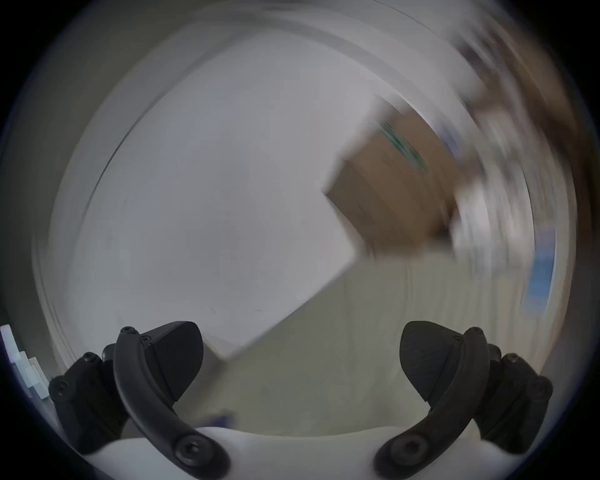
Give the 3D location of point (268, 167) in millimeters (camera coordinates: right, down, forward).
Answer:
(-235, -543, 1229)

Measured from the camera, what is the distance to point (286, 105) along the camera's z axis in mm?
1211

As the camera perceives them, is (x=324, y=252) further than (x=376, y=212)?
Yes

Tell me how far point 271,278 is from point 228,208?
608 mm

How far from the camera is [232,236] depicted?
1240 millimetres

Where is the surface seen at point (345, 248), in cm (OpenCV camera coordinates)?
(32.9, 5.9, 125.5)

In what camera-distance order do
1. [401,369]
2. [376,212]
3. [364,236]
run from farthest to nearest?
[364,236] → [376,212] → [401,369]

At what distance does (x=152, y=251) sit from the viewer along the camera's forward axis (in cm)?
123.2

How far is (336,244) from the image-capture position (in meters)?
1.254

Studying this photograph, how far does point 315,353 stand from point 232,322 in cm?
92.0

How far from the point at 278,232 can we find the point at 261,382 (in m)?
0.933

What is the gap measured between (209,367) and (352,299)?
120.0cm

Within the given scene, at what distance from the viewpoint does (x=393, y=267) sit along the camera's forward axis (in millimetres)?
789

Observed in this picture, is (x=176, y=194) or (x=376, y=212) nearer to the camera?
(x=376, y=212)

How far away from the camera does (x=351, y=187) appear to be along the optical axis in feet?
2.673

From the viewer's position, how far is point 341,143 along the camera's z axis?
1228mm

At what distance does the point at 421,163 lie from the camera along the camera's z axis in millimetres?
631

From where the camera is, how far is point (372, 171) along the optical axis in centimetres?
64.1

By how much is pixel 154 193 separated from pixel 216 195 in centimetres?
69.3

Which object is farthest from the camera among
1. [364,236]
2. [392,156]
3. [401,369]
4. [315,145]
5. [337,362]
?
[315,145]

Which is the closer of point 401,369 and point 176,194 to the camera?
point 401,369

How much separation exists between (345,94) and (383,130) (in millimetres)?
1006

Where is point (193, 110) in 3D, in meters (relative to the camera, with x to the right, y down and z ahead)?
(-1.027, -1.257, 1.201)
